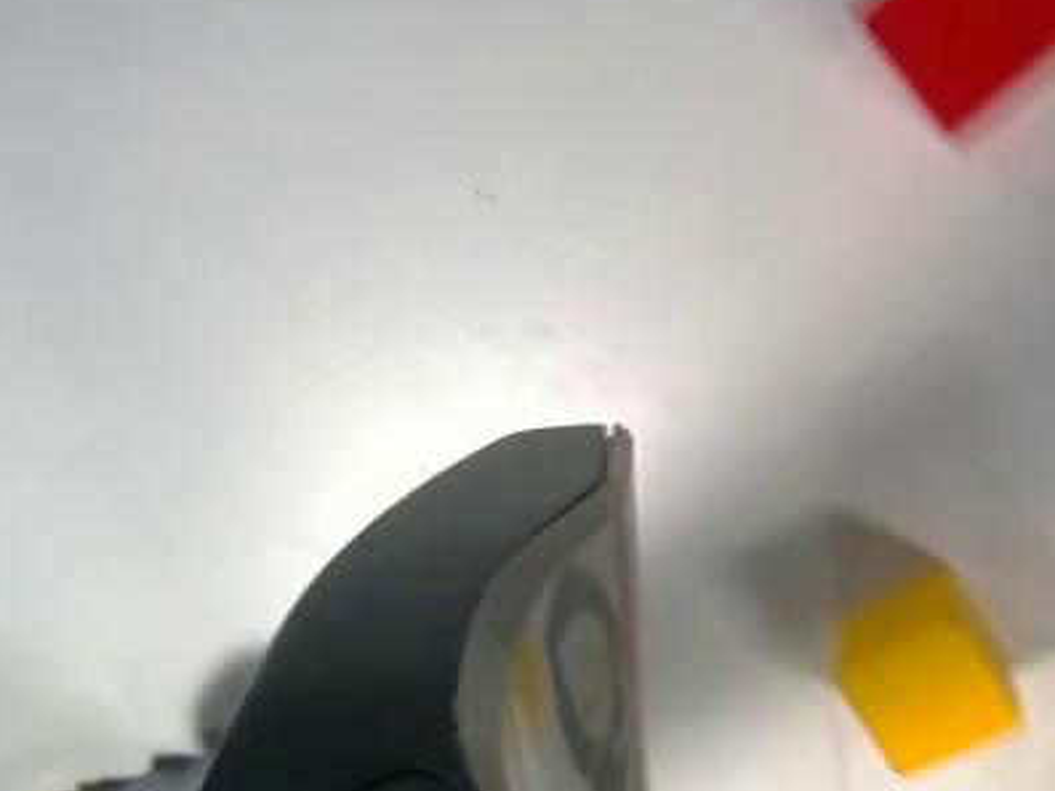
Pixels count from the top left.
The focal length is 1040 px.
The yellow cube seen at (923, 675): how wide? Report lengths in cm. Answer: About 4.3 cm across.
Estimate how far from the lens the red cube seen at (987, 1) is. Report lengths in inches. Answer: 9.4 in or so.
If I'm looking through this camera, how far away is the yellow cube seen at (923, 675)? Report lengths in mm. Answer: About 292 mm.
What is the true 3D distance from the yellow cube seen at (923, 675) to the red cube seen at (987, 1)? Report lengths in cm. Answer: I'd say 17.1 cm.
